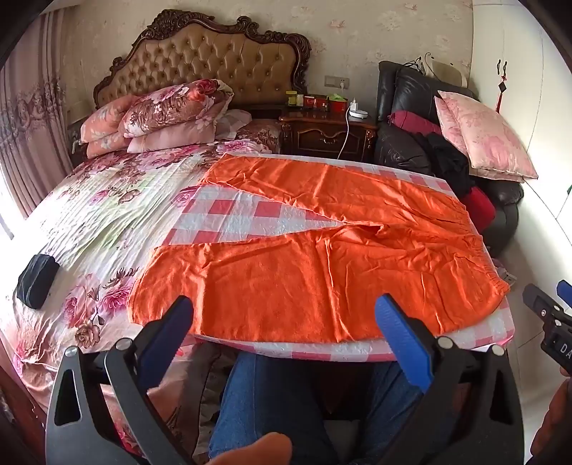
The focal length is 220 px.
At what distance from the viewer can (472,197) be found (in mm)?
676

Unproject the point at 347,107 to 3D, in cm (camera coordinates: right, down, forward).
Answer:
(41.1, -83.7, 123.8)

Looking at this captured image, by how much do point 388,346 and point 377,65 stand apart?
5.571ft

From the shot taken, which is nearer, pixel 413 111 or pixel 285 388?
pixel 285 388

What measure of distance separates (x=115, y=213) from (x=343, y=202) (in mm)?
864

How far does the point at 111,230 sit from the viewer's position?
64.1 cm

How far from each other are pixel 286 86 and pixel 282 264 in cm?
140.6

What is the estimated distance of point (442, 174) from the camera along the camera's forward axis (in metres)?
0.79

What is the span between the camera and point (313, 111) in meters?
1.23

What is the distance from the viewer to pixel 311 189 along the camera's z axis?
56.0 cm

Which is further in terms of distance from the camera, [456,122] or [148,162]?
[148,162]

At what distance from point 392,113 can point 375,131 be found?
157 millimetres

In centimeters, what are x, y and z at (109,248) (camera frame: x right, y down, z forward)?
(-60.2, 4.4, 58.3)

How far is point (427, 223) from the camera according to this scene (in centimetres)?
43.8

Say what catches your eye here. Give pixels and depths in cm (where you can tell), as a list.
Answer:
- tufted headboard (215, 61): 118.0 cm
- dark pouch (38, 281)
- bed (89, 215)

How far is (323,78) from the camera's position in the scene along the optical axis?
4.196 feet

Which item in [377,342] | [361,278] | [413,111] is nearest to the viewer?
[377,342]

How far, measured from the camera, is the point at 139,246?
0.59 m
